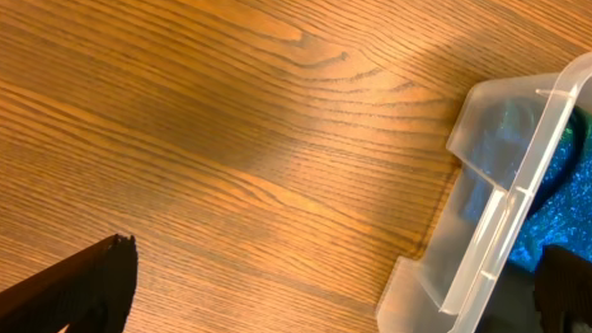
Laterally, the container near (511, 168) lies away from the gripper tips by 10.1 centimetres to the right.
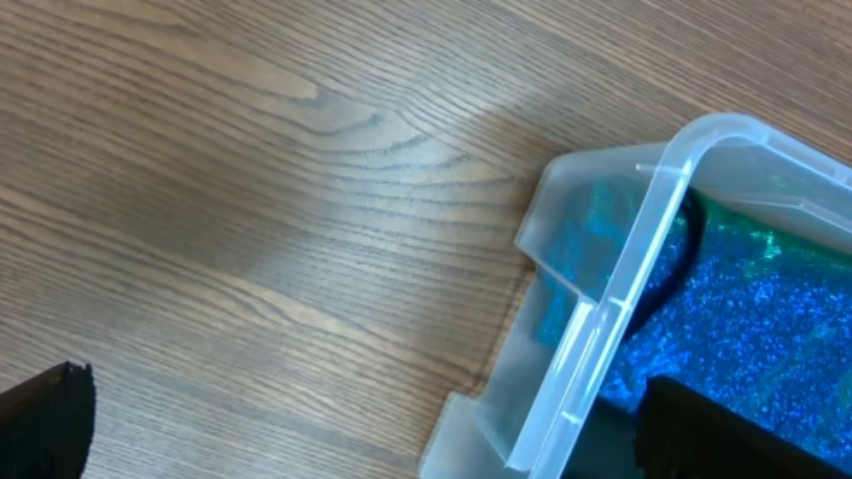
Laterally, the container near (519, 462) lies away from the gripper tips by 6.6 centimetres to the right.
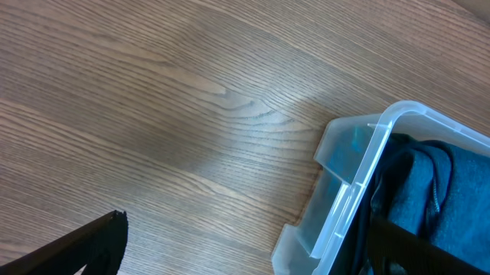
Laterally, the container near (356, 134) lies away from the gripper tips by 12.2 centimetres to the right.
